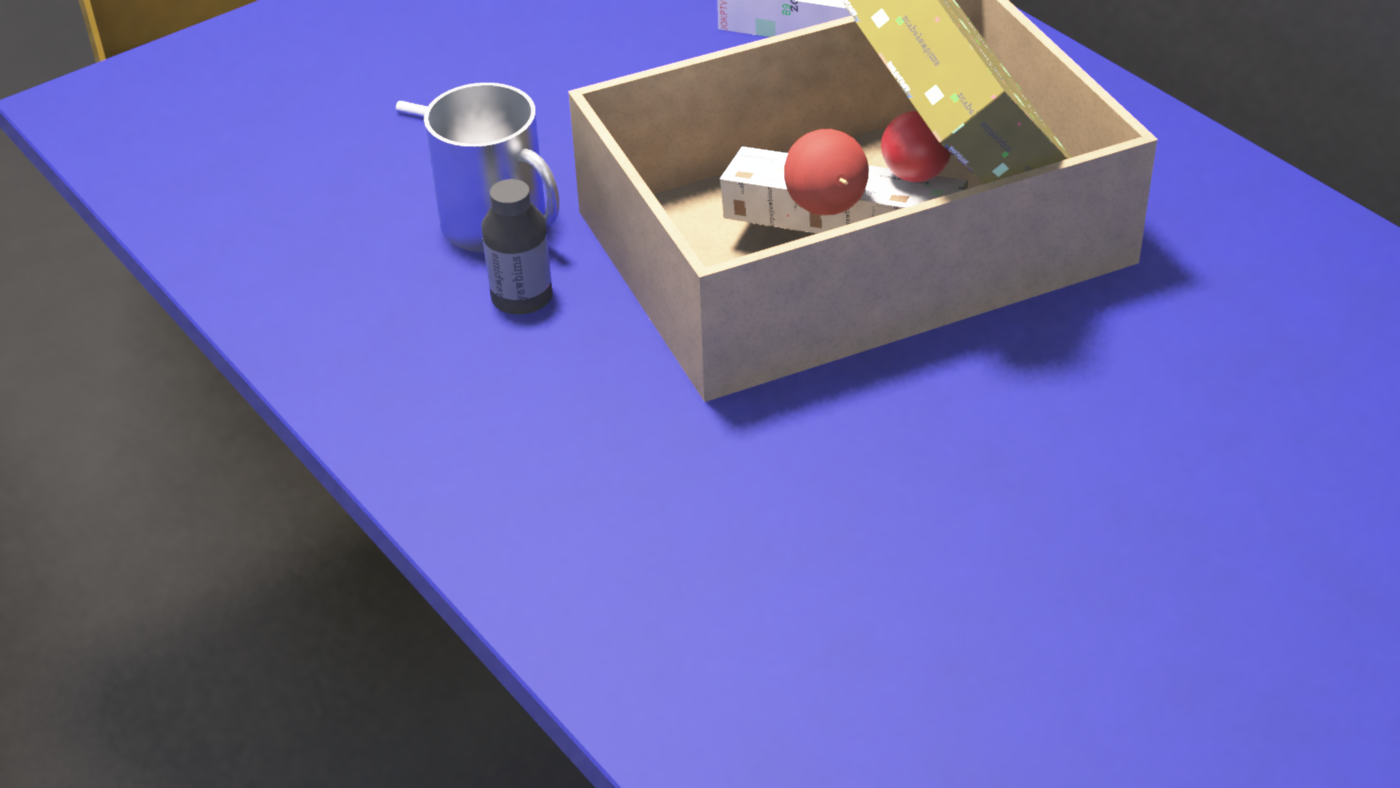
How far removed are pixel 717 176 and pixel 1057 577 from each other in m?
0.52

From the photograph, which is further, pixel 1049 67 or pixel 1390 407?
pixel 1049 67

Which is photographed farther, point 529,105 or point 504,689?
point 504,689

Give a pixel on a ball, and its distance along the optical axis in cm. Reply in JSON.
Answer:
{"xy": [913, 149], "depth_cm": 150.6}

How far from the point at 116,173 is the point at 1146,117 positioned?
898 millimetres

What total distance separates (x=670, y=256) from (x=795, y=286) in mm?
94

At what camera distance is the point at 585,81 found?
1.80 m

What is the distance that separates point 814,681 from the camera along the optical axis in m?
1.28

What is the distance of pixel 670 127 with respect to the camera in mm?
1631

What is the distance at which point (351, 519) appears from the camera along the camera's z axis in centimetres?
247.5

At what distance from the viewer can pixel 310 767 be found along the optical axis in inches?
86.38

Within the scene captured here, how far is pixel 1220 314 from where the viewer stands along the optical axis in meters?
1.54

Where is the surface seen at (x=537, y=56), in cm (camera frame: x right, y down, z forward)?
(-15.1, -31.3, 183.5)

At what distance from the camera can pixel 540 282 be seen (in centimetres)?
154.9

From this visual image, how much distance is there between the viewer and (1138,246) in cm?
157.2

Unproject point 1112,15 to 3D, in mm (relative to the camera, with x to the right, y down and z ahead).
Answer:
(408, -375, 1961)

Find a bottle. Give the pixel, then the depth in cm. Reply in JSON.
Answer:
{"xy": [516, 250], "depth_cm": 151.8}

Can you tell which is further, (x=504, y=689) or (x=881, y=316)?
(x=504, y=689)

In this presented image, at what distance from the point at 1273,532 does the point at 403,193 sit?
30.28 inches
